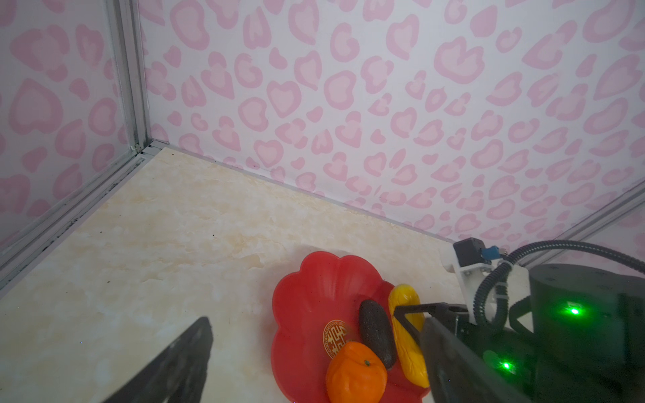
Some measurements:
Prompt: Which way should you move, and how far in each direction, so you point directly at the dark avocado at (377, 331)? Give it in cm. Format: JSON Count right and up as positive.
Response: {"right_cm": 9.9, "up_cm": -23.5}

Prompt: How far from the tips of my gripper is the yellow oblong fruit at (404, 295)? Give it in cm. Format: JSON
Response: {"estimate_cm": 32.1}

